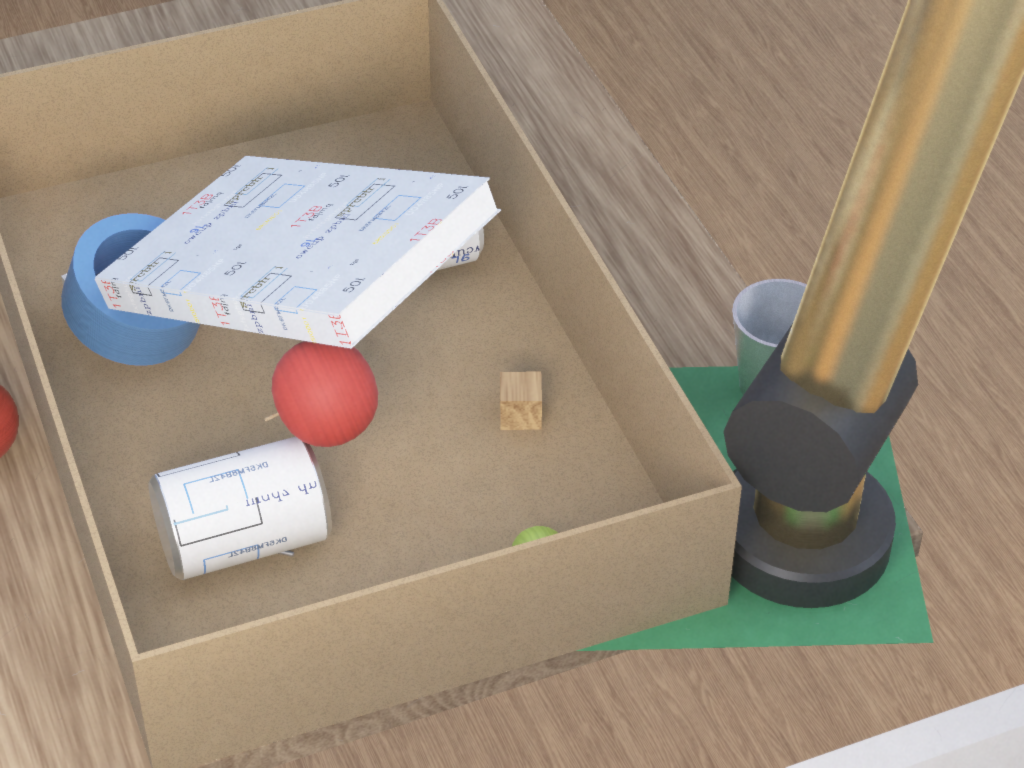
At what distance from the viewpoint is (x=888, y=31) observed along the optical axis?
3.50 m

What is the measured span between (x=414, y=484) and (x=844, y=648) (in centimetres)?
118.8

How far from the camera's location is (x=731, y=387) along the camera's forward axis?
1.62 m

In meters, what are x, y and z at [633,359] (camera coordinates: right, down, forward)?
(0.085, -0.017, 1.521)

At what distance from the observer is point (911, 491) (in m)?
2.79

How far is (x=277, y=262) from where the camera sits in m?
1.49

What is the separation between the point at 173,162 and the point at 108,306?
0.871 ft

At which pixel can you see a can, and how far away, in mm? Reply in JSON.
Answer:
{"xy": [240, 507], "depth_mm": 1443}

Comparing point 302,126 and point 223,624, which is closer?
point 223,624

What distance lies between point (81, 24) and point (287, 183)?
453mm

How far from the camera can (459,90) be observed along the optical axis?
177.2 centimetres

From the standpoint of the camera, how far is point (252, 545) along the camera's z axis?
4.769 ft

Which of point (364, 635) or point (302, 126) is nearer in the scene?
point (364, 635)

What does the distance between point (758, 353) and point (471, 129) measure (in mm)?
348

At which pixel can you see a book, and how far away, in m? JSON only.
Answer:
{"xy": [299, 248], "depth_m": 1.498}

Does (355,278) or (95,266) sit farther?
(95,266)

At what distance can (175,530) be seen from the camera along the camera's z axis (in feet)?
4.70

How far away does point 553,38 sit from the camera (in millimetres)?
1934

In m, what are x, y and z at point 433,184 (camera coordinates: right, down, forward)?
(-0.055, -0.140, 1.517)
